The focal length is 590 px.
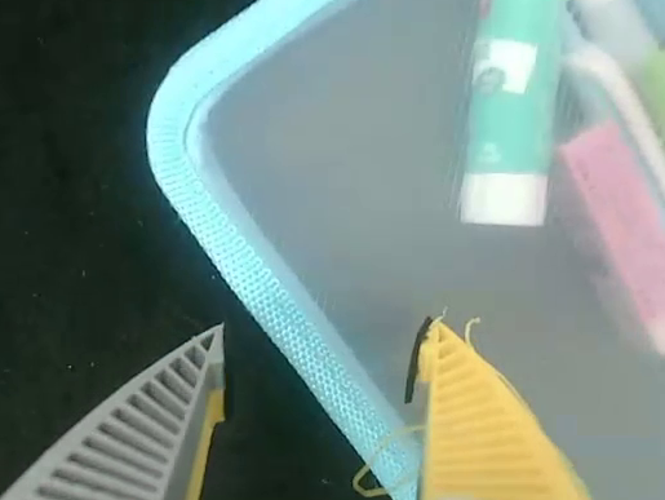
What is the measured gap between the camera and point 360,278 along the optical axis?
15.0 centimetres

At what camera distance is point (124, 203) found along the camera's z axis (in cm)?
15.1

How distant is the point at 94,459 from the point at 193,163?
0.254 feet

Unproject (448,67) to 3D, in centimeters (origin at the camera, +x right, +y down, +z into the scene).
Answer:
(2.9, -4.6, 15.3)

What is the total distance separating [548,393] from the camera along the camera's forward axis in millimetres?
154

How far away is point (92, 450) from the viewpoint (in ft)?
0.29

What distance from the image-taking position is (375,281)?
0.494 ft

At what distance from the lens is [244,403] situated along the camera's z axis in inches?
6.13

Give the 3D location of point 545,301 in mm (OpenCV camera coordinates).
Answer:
(56, 14, 160)

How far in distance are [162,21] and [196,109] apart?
2.5 cm

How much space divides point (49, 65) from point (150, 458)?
4.21 inches

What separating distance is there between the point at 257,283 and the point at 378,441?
0.05m

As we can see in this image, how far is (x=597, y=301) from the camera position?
16.2cm

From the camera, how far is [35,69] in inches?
5.79
